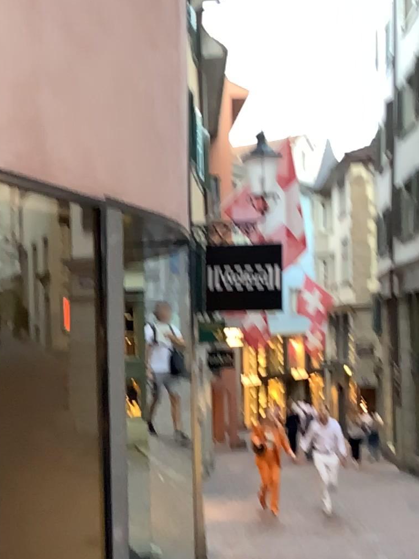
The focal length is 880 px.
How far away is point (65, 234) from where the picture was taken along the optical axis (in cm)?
378

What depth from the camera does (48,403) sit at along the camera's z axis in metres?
3.76

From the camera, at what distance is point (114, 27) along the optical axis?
403 centimetres

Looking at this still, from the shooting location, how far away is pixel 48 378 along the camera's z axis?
3760mm

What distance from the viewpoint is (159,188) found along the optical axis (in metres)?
4.36

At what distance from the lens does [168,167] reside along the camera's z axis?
4.49 meters

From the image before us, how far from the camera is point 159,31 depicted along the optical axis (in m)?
4.57

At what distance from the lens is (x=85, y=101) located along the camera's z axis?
3702mm
